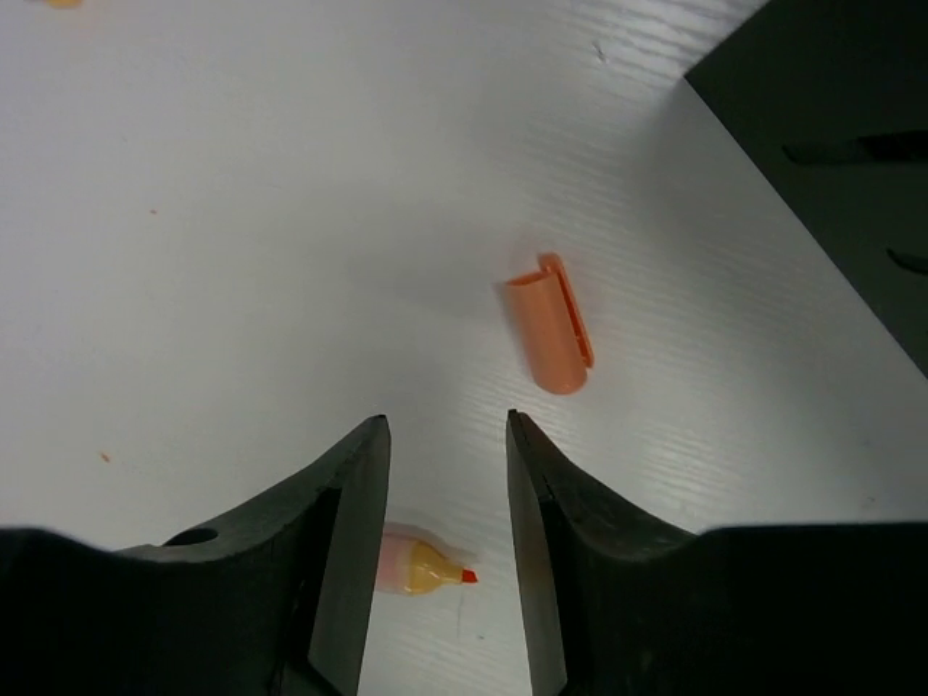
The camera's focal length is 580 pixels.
how much further does the gripper need to advance to be level with the orange cap at (553, 332)
Measure in mm.
Still 41 millimeters.
Checking alignment with the highlighter at (411, 569): does the arm go left or right?
Looks like left.
Left/right offset of the orange cap at (553, 332) with respect to the end effector? Measure in mm.
Roughly 33 millimeters to the right for the orange cap at (553, 332).
